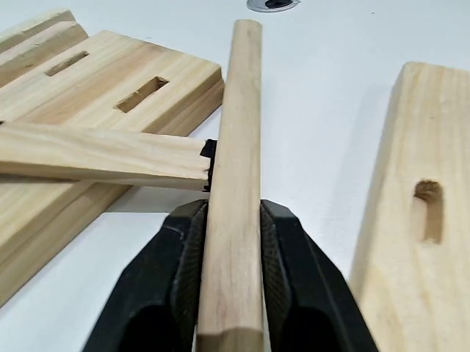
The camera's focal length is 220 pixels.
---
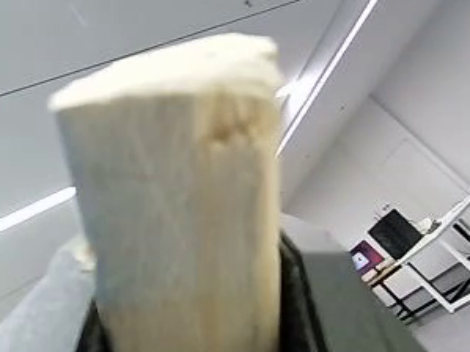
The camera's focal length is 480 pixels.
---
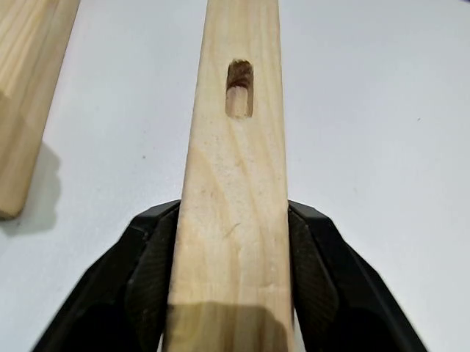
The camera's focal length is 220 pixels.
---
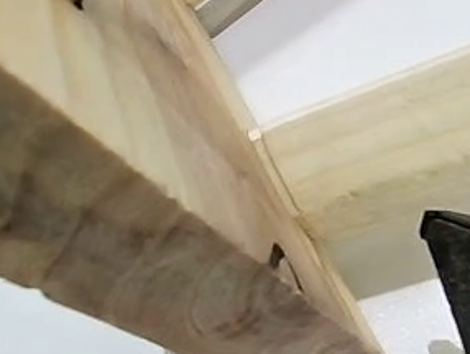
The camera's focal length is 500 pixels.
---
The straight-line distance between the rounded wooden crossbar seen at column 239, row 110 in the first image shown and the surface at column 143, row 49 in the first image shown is 11.6 centimeters.
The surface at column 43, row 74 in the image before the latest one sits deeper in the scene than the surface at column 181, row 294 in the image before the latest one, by 7.1 centimeters.
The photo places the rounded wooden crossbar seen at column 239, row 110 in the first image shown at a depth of 11.6 centimeters.
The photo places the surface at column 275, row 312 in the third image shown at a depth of 7.0 centimeters.
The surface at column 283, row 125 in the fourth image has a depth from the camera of 12.0 centimeters.
